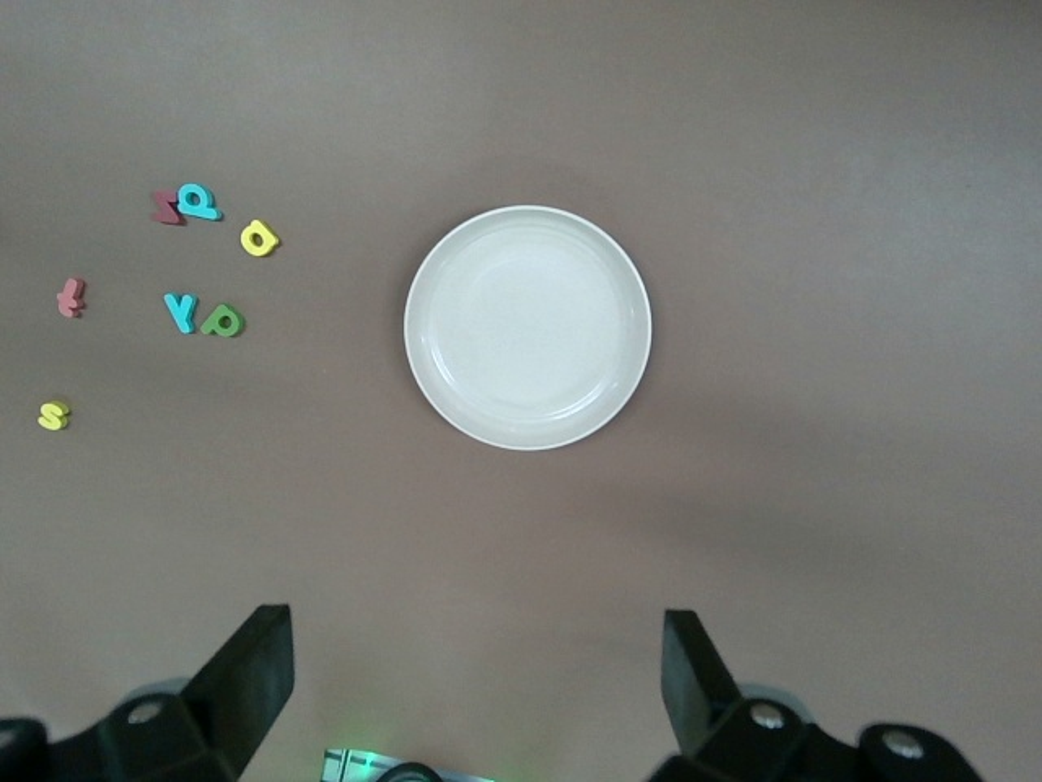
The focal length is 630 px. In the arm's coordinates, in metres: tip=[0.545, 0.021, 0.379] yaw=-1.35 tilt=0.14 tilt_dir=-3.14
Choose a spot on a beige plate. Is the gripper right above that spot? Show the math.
Beige plate: pixel (529, 326)
Where the gripper would land: (521, 351)
Gap right in the picture ≈ 0.007 m
Gap up in the picture ≈ 0.022 m
Picture right, in the arm's axes = (cos(yaw), sin(yaw)) = (cos(-1.35), sin(-1.35)) = (0.219, -0.976)
Picture up, in the arm's axes = (-sin(yaw), cos(yaw)) = (0.976, 0.219)
Move = gap right × picture right + gap up × picture up = 0.007 × (0.219, -0.976) + 0.022 × (0.976, 0.219) = (0.023, -0.002) m
New position = tip + move = (0.545, 0.021) + (0.023, -0.002) = (0.568, 0.019) m
Length of the move = √(0.023² + (-0.002)²) = 0.023 m
Lined up (within 0.02 m)? 0.023 ≥ 0.02, so no
